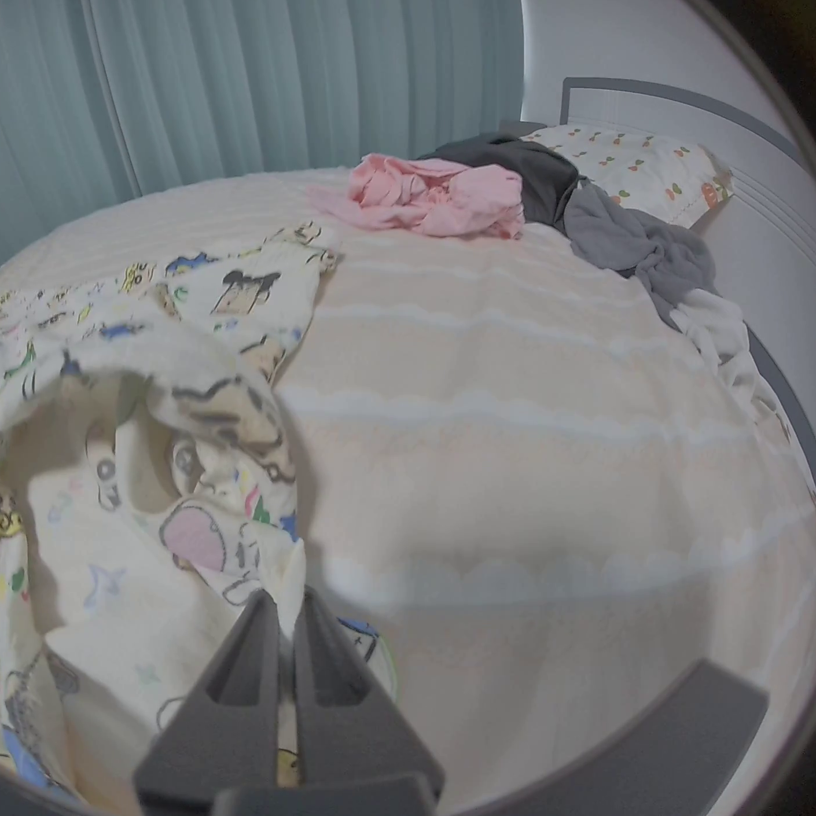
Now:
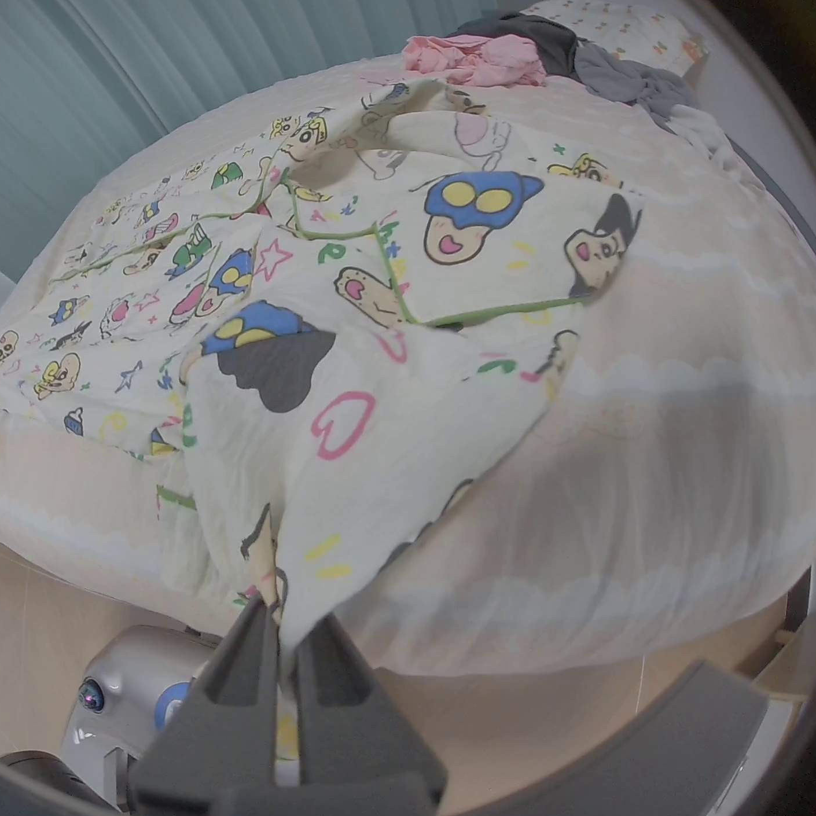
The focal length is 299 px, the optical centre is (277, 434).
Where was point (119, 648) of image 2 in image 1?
out of view
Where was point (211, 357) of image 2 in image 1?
moved
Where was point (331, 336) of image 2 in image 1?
moved
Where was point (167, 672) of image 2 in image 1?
out of view
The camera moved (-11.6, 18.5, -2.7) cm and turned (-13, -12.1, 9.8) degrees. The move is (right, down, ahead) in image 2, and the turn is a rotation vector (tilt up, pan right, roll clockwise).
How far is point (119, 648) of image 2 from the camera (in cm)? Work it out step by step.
Match in image 1: out of view, so can't triangulate
Estimated depth ~ 30.5 cm
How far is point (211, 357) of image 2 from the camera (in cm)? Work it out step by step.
Match in image 1: it moved, so can't triangulate
Estimated depth ~ 9.6 cm
